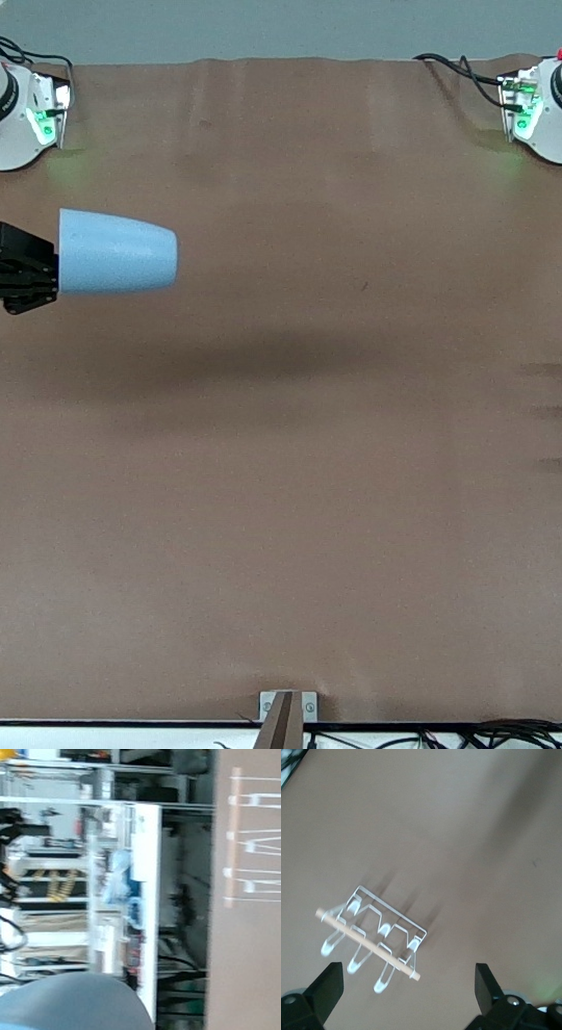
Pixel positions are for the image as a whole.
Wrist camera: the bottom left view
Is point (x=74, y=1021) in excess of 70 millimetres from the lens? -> yep
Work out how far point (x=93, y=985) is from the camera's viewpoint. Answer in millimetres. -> around 171 millimetres
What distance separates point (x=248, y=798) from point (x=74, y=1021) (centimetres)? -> around 114.2 centimetres
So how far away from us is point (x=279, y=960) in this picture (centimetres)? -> around 111.2 centimetres
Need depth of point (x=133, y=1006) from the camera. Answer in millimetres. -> around 174 millimetres
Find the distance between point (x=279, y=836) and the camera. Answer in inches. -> around 42.8 inches
